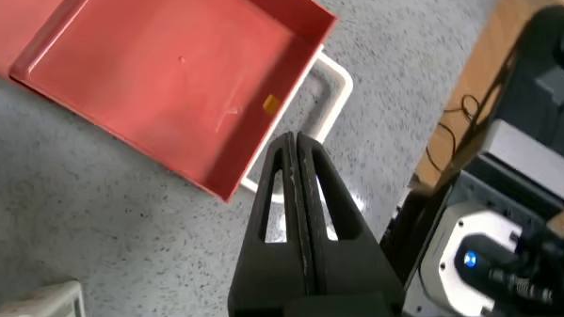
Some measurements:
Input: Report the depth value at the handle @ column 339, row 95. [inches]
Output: 11.9 in
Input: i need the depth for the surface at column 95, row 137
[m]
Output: 0.271 m
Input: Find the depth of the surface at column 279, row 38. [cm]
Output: 32.4 cm
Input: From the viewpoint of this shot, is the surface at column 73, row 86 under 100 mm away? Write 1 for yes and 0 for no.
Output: 0
